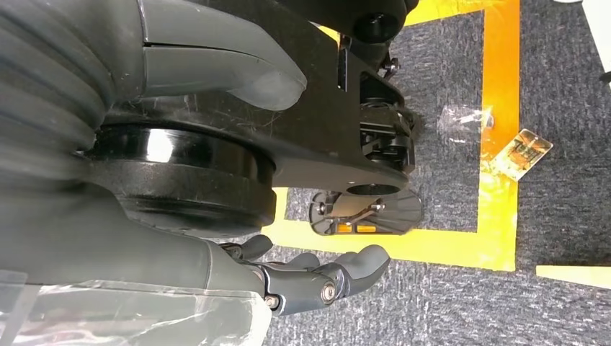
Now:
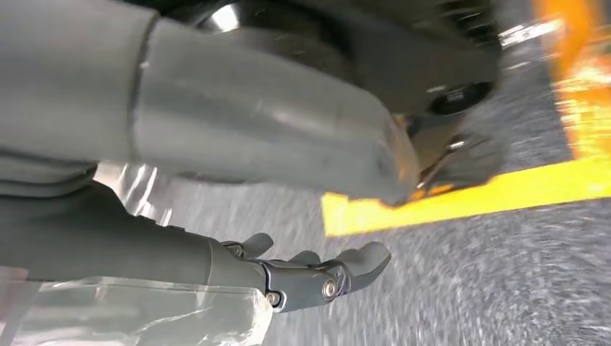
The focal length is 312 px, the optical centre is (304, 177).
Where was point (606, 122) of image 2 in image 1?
[505, 208]
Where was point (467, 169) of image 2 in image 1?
[393, 217]
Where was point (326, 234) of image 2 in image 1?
hidden
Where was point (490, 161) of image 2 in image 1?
[413, 215]
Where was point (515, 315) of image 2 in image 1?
out of view
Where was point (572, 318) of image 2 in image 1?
out of view
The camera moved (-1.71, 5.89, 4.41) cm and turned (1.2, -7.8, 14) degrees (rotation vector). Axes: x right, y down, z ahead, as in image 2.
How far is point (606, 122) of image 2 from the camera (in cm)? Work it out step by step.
Same point in image 1: (505, 208)
Lens distortion: small
Corrected for the turn = (505, 208) rotated by (-1.2, 7.8, -14) degrees = (574, 158)
Parallax in y = 158 − 122 = 36 px
Pixels from centre = 158 − 177 = -19 px
Depth = (focal length × move down − pixels from centre × move ahead) ÷ parallax = (312 × 5.89 − (-19) × 4.41) ÷ 36 = (1837.68 − (-83.79)) ÷ 36 = 1921.47 ÷ 36 = 53.4 cm
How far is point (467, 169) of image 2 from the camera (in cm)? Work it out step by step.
Same point in image 1: (393, 217)
Lens distortion: small
Corrected for the turn = (393, 217) rotated by (-1.2, 7.8, -14) degrees = (449, 197)
Parallax in y = 197 − 169 = 28 px
Pixels from centre = 197 − 177 = 20 px
Depth = (focal length × move down − pixels from centre × move ahead) ÷ parallax = (312 × 5.89 − 20 × 4.41) ÷ 28 = (1837.68 − 88.2) ÷ 28 = 1749.48 ÷ 28 = 62.5 cm
